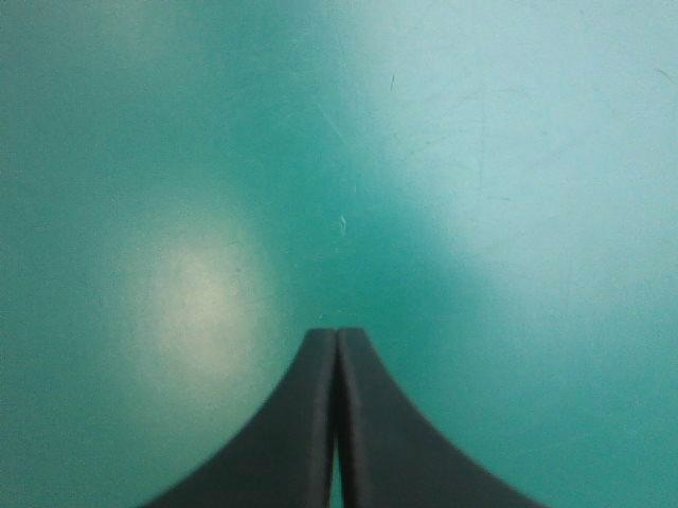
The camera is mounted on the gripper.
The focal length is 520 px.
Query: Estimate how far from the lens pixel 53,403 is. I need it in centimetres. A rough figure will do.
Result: Looks like 27 centimetres.
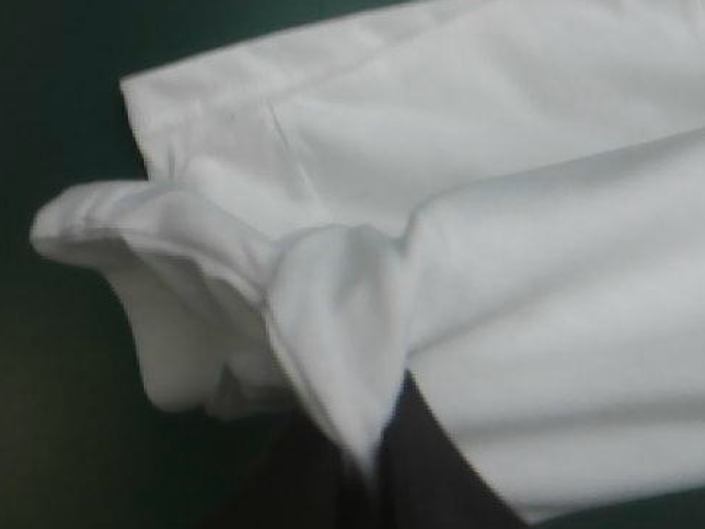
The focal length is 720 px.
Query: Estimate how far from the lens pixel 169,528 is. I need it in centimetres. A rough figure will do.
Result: Looks like 28 centimetres.
